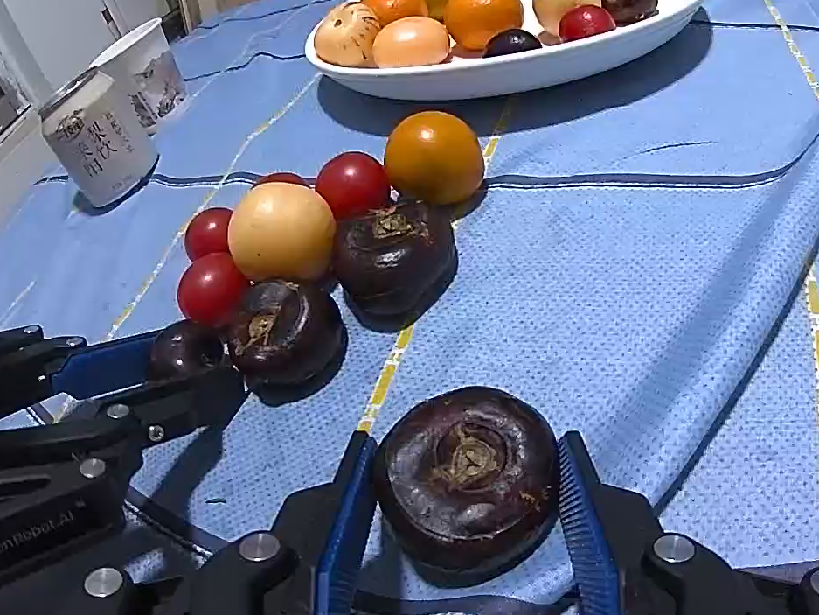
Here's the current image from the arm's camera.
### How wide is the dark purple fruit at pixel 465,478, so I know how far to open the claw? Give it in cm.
Probably around 4.1 centimetres.

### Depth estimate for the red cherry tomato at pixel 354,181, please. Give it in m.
Its depth is about 0.202 metres.

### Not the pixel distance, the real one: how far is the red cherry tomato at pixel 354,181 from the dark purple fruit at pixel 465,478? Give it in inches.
My estimate is 5.2 inches.

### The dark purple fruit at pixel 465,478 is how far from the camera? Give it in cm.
About 10.9 centimetres from the camera.

